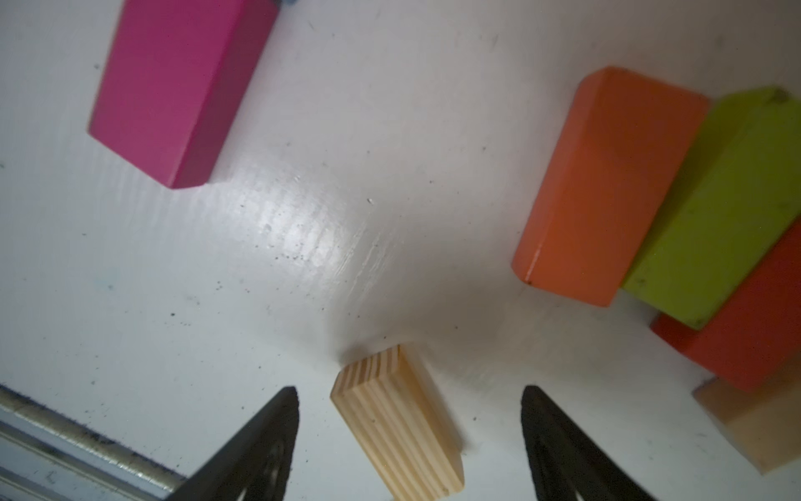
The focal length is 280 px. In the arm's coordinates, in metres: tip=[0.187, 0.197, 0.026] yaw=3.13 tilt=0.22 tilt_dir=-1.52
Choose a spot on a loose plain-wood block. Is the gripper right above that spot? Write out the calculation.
Loose plain-wood block: pixel (398, 420)
Spot straight below the gripper: (409, 378)
Error right in the picture ≈ -0.004 m
Error up in the picture ≈ -0.016 m
Picture right, in the arm's axes = (cos(yaw), sin(yaw)) = (cos(3.13), sin(3.13)) = (-1.000, 0.012)
Picture up, in the arm's axes = (-sin(yaw), cos(yaw)) = (-0.012, -1.000)
Move = error right · picture right + error up · picture up = -0.004 · (-1.000, 0.012) + (-0.016) · (-0.012, -1.000) = (0.004, 0.016) m
Target = tip + move = (0.187, 0.197) + (0.004, 0.016) = (0.191, 0.213) m
Length of the move = √(0.004² + 0.016²) = 0.016 m
Lined up (within 0.02 m)? 0.016 < 0.02, so yes
